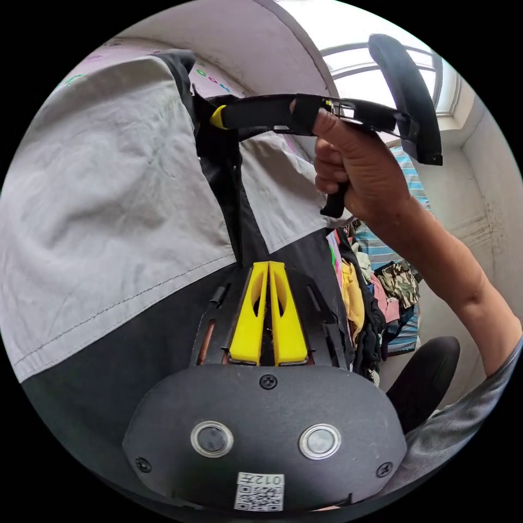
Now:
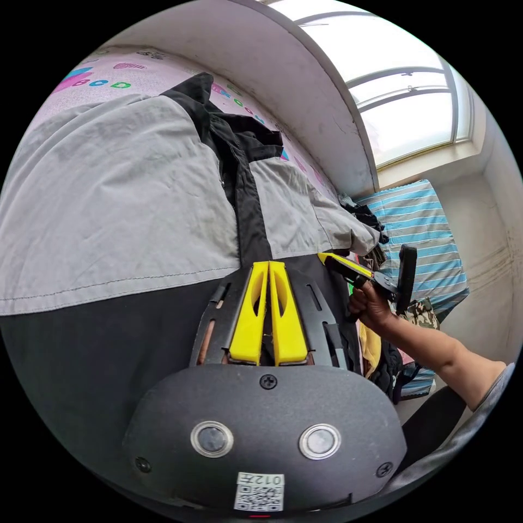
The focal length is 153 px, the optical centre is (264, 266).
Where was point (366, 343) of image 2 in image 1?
[349, 306]
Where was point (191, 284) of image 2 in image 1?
[185, 285]
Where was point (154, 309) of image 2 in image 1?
[155, 326]
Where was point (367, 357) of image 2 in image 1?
[352, 318]
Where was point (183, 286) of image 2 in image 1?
[178, 291]
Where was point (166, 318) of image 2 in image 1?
[169, 332]
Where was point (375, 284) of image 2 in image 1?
moved
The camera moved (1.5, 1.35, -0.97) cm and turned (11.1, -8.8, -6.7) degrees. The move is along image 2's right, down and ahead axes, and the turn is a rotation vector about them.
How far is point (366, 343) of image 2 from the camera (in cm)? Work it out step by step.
Match in image 1: (349, 306)
Lens distortion: too large to triangulate
Depth ≈ 52.0 cm
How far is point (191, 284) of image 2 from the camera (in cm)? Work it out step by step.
Match in image 1: (185, 285)
Lens distortion: too large to triangulate
Depth ≈ 11.2 cm
